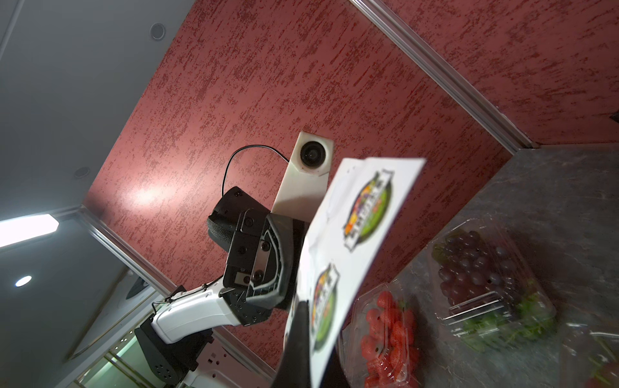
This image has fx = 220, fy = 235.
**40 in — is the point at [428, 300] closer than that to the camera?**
yep

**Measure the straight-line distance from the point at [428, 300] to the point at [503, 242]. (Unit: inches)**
8.4

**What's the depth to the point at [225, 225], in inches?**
10.2

